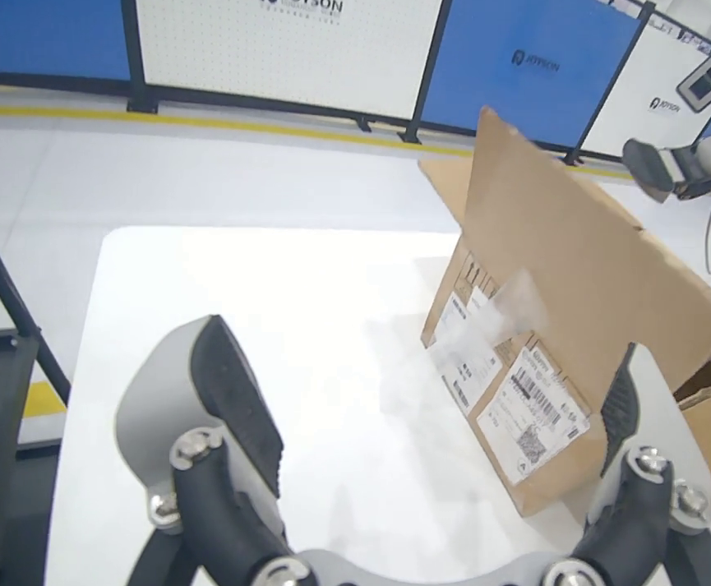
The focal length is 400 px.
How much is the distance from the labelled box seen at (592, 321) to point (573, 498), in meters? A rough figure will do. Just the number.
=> 0.23
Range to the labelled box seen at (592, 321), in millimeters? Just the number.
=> 227
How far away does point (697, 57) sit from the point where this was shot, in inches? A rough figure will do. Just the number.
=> 109
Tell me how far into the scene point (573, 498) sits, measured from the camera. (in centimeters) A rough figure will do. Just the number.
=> 35
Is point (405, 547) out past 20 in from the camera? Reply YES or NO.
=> NO
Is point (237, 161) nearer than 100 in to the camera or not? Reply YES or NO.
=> YES
